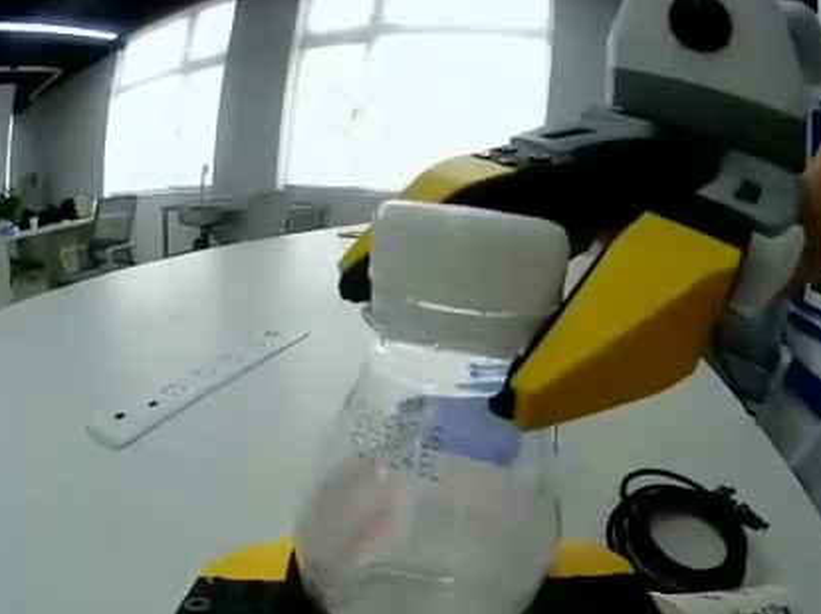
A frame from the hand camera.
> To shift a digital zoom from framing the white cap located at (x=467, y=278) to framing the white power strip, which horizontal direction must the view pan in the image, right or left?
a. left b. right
a. left
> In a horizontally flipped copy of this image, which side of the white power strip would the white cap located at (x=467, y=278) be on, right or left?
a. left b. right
a. left
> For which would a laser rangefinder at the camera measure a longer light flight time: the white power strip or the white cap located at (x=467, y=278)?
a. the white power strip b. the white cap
a. the white power strip
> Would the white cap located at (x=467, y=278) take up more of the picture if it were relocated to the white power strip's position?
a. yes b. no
b. no
